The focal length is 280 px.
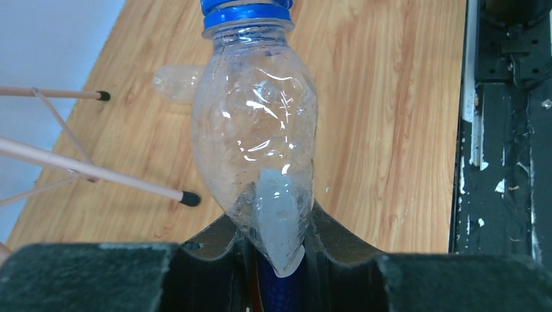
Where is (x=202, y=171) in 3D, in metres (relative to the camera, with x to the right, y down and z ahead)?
(-0.026, 0.004, 0.091)

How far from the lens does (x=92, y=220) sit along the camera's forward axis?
463 mm

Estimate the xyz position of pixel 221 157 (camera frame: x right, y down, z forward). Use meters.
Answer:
(-0.018, 0.000, 0.085)

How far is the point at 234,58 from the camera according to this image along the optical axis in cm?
8.8

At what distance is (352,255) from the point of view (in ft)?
0.22

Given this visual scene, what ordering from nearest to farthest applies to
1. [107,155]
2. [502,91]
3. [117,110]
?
[502,91]
[107,155]
[117,110]

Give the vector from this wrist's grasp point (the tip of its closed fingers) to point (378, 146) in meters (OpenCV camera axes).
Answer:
(0.122, -0.032, 0.199)

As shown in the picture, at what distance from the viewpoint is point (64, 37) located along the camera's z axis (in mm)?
580

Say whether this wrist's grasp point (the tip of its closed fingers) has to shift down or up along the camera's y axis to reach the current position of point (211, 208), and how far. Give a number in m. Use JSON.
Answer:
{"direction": "down", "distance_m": 0.053}

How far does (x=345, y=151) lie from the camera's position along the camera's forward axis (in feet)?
1.18

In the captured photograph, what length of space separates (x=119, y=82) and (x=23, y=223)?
0.32m

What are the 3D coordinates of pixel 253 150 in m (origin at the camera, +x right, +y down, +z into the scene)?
(-0.008, -0.002, 0.084)

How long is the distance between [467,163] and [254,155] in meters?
0.31

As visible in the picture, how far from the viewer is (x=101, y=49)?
652mm

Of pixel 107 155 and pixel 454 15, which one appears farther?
pixel 107 155

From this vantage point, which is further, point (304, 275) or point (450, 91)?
point (450, 91)

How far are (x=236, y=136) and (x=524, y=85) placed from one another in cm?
37.6

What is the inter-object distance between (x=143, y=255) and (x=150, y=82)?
1.882 feet

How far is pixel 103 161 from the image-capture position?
19.79 inches

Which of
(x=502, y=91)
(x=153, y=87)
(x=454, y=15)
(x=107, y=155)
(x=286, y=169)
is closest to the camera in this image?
(x=286, y=169)

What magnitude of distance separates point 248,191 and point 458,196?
0.30m

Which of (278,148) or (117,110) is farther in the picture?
(117,110)

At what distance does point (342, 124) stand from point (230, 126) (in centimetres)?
30.8

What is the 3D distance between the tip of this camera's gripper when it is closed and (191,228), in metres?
0.29

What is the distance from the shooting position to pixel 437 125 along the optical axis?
1.099 feet

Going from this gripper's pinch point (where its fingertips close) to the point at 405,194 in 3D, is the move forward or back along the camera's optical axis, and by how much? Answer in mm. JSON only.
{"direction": "forward", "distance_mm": 170}

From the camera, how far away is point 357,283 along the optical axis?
0.05 meters
